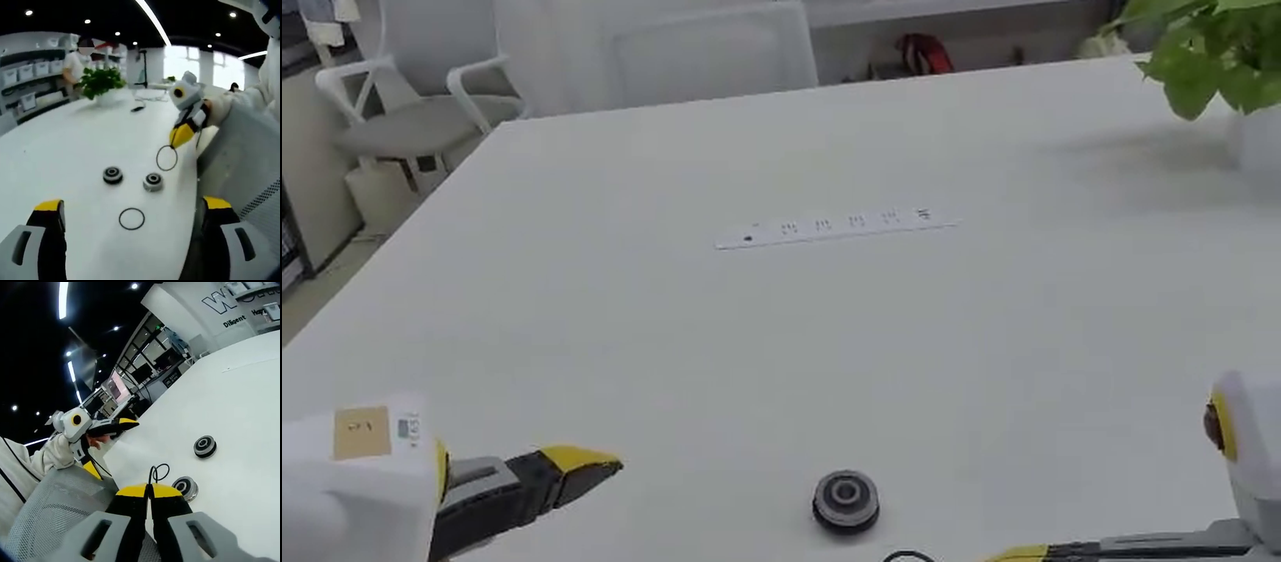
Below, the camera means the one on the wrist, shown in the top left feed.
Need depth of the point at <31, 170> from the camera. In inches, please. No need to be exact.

Approximately 10 inches.

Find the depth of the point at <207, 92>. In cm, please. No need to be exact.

I'd estimate 435 centimeters.

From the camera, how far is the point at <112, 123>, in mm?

Its depth is about 558 millimeters.

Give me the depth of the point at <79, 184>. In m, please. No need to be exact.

About 0.24 meters from the camera.

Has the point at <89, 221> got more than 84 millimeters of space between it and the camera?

Yes.

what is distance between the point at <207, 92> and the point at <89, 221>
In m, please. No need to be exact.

roughly 5.52 meters

